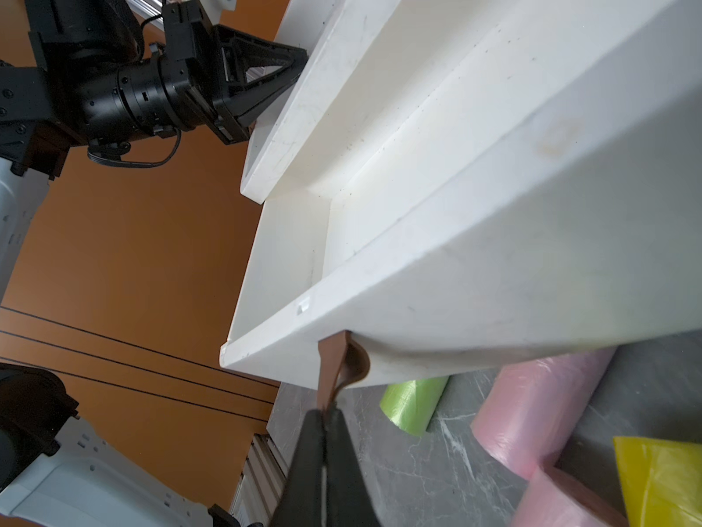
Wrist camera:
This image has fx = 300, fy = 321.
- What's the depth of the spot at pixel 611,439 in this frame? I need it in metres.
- Depth: 0.204 m.
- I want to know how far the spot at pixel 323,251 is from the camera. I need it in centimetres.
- The spot at pixel 323,251 sits about 25.2 cm away.
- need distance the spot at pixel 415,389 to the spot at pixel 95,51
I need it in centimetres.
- roughly 40.0 cm
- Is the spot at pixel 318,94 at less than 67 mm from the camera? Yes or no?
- no
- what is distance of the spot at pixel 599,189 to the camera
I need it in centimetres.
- That's 4.4 cm.
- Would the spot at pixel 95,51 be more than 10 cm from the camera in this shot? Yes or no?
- yes
